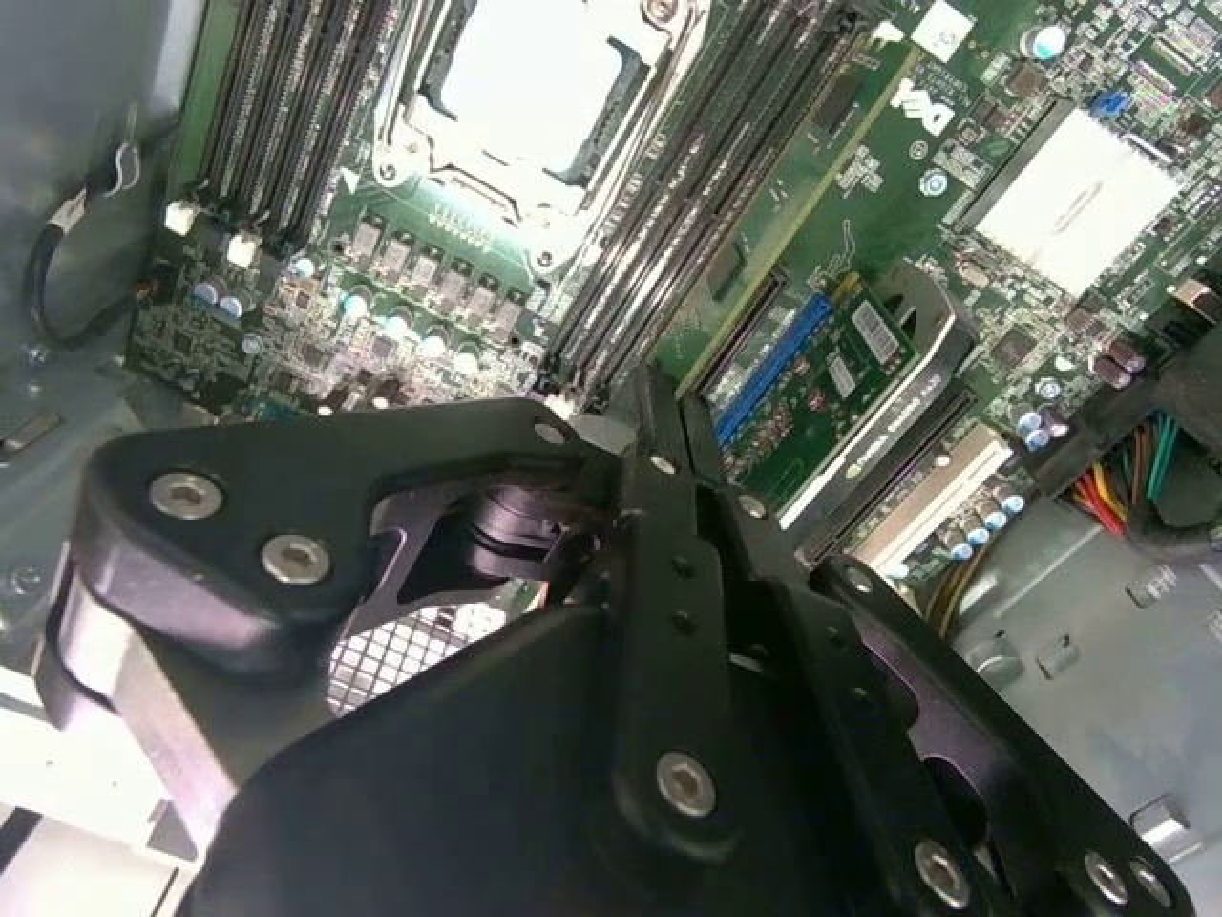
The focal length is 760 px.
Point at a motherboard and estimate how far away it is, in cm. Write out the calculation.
Pixel: (898, 228)
Opposite edges: (146, 291), (1188, 291)
Span in the image = 1188 - 146 = 1042 px
True span ~ 35.2 cm
Depth = focal length * true span / span in the image = 760 * 35.2 / 1042 = 25.7 cm
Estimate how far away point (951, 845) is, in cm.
7.0
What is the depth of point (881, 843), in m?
0.07
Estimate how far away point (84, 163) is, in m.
0.20
